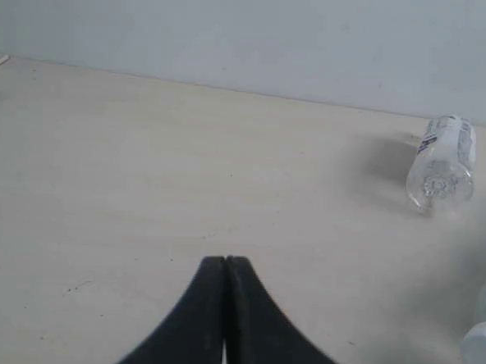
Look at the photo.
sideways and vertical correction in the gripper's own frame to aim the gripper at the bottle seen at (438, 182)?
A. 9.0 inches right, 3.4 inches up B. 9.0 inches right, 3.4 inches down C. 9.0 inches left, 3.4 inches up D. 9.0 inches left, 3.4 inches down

B

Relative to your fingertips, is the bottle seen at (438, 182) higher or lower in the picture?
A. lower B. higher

B

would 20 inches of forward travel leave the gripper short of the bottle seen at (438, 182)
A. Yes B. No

B

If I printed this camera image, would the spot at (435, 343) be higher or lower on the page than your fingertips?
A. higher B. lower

B

